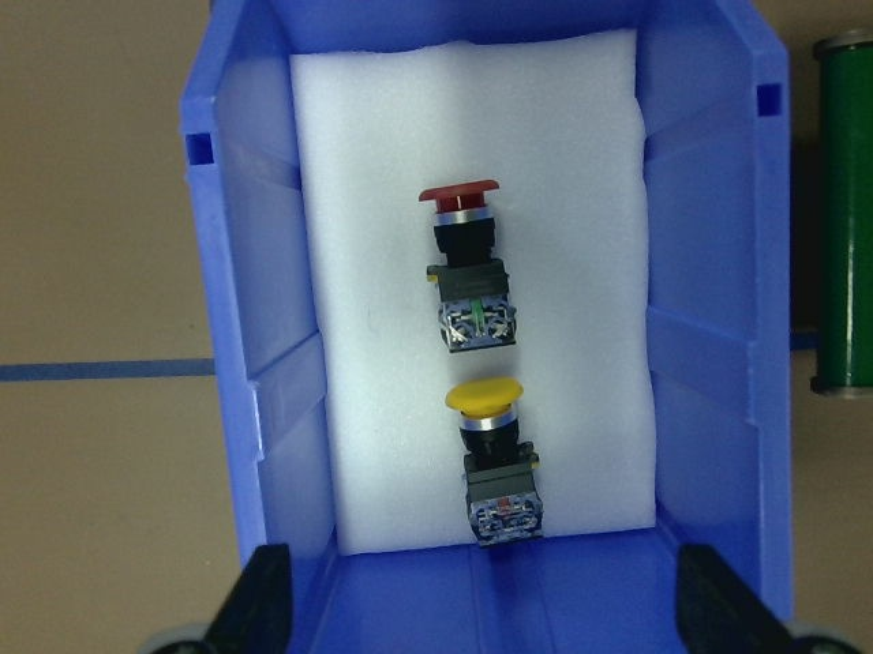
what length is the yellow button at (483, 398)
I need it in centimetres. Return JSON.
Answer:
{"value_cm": 3.7}
